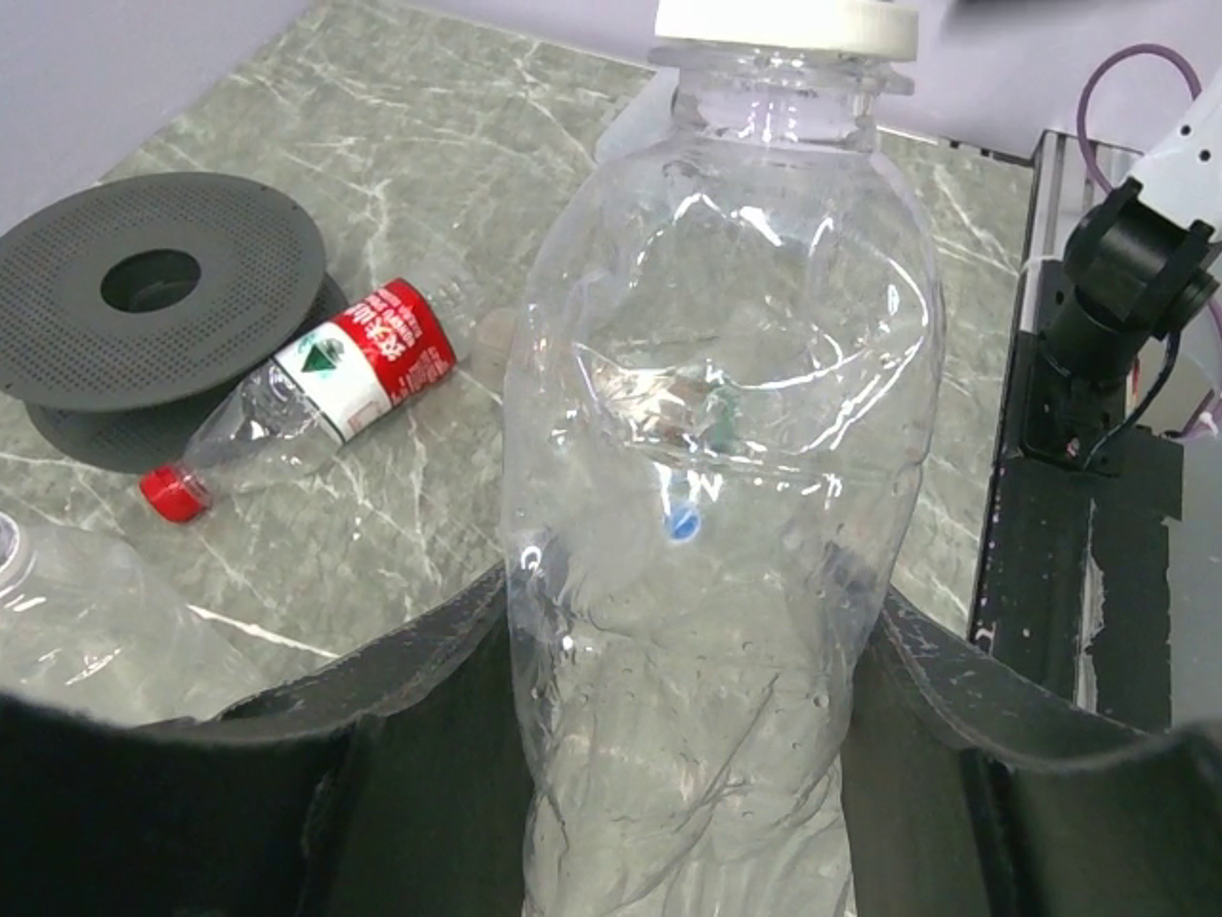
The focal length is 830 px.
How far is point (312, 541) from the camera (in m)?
0.480
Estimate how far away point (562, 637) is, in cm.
9.8
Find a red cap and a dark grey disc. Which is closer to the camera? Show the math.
Red cap: at (178, 497), depth ≈ 46.3 cm
Dark grey disc: at (138, 295), depth ≈ 52.0 cm
Depths: 46.3 < 52.0
Closer: red cap
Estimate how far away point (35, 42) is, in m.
0.563
